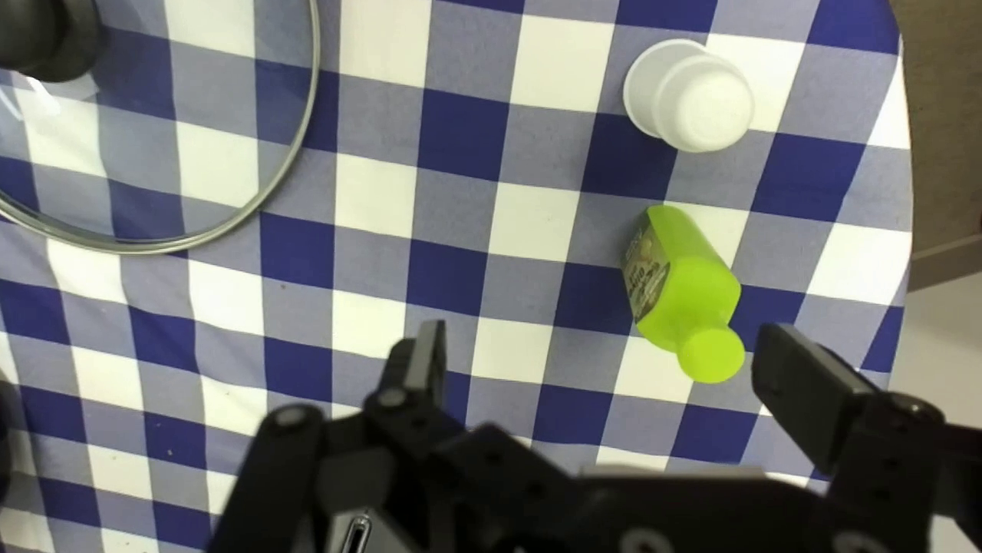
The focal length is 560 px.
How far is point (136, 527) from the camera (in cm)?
43.8
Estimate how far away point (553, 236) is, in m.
0.312
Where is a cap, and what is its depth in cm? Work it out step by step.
Pixel: (712, 354)
Edges: (709, 326), (711, 384)
Apparent size = sqrt((711 - 709)^2 + (384 - 326)^2) = 58 px
Actual size: about 2.1 cm
Distance from the camera = focal length * actual size / apparent size = 560 * 2.1 / 58 = 20.3 cm
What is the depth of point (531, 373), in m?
0.349
